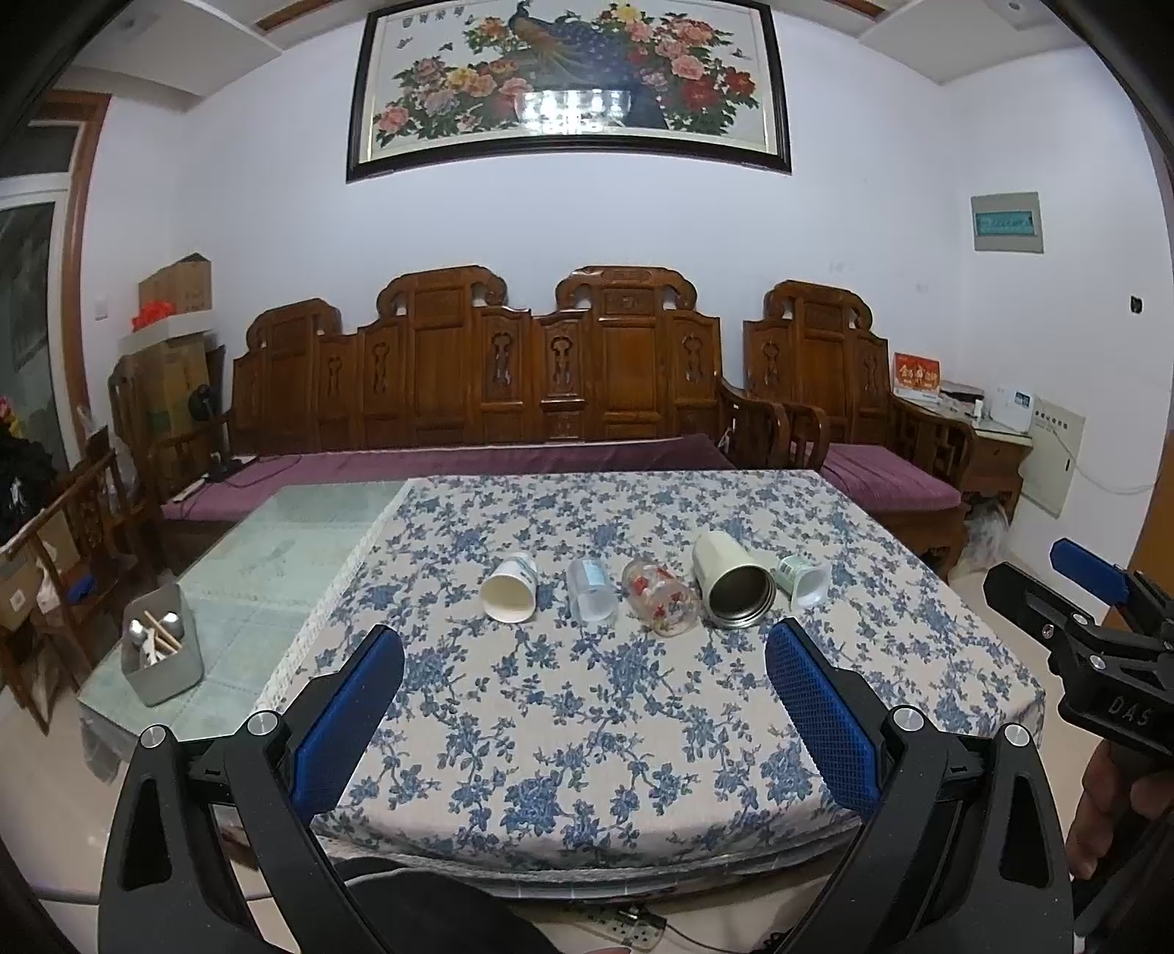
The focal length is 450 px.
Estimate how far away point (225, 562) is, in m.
0.656
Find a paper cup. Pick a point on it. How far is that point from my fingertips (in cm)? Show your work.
Where the fingertips would meet: pixel (585, 616), depth ≈ 13.1 cm
Paper cup: pixel (511, 588), depth ≈ 54.1 cm
Ahead = object depth - fingertip depth = 54.1 - 13.1 = 41.0 cm
Right of the fingertips ≈ -9.1 cm
Down from the fingertips ≈ 7.5 cm
Total distance = sqrt(ahead^2 + right^2 + down^2) = sqrt(41.0^2 + (-9.1)^2 + 7.5^2) = 42.7 cm
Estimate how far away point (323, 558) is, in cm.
68.7
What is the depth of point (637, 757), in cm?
36.8
